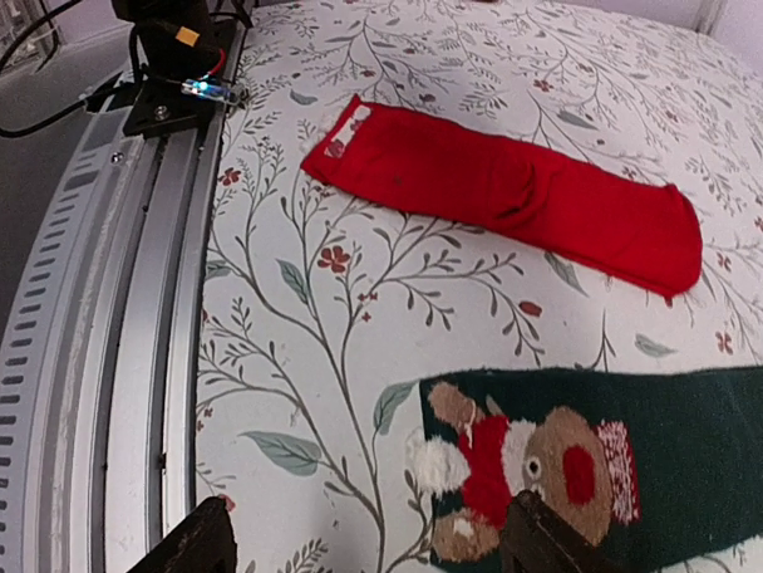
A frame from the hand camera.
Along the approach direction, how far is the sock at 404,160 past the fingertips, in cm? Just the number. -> 17.3
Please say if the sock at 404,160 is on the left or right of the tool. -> right
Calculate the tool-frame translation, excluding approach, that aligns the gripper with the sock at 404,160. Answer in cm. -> right by 2.2; up by 6.0
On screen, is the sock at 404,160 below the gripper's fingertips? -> no
